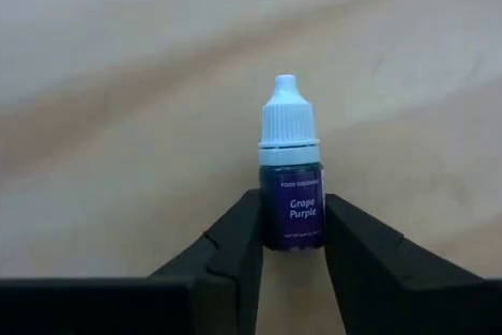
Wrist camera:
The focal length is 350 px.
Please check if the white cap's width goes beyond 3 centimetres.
No.
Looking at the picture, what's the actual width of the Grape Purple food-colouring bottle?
That'd be about 1.6 centimetres.
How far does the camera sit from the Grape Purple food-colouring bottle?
Roughly 9.1 centimetres from the viewpoint.
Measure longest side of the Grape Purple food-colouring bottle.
Somewhere around 5.0 centimetres.
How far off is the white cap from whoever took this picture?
Estimated at 9.3 centimetres.
